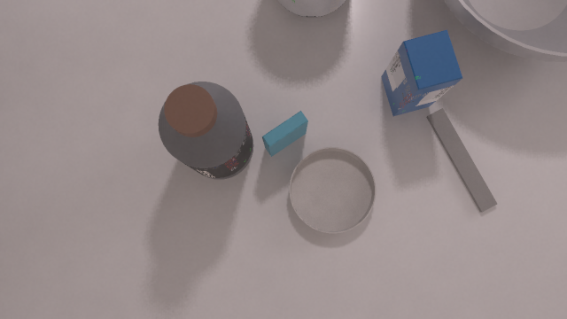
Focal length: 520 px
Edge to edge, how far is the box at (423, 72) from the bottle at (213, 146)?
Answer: 5 in
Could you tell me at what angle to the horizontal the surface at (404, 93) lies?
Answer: 90°
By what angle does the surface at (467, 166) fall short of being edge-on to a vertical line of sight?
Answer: 90°
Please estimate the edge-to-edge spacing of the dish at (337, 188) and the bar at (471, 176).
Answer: 3 in
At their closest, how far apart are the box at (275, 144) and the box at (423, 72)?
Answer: 3 in
